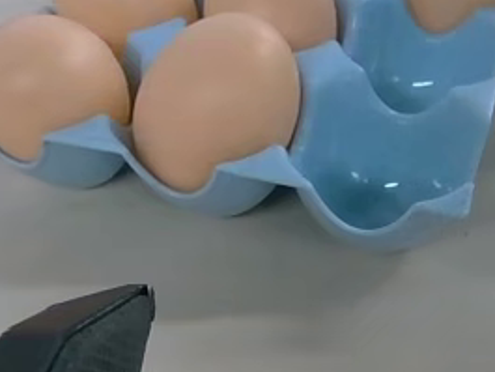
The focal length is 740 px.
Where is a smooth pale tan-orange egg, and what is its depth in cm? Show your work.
Location: (45, 73)
Edges: (20, 18), (63, 128)
Size in the image = sqrt((63 - 20)^2 + (128 - 18)^2) = 118 px
True size: about 3.0 cm
Distance from the camera = focal length * true size / size in the image = 740 * 3.0 / 118 = 18.8 cm
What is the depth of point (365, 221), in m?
0.19
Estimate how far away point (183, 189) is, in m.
0.18
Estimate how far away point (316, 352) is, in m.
0.16
